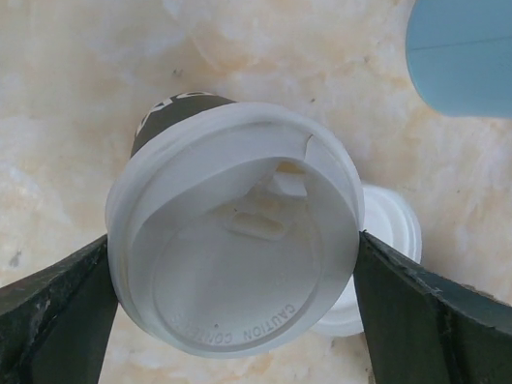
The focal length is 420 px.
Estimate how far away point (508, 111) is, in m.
0.249
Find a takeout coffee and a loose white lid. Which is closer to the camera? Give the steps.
Takeout coffee: pixel (231, 237), depth ≈ 12.5 cm
Loose white lid: pixel (391, 227), depth ≈ 26.1 cm
Comparison: 12.5 < 26.1
Closer to the camera: takeout coffee
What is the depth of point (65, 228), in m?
0.231
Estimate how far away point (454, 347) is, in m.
0.077
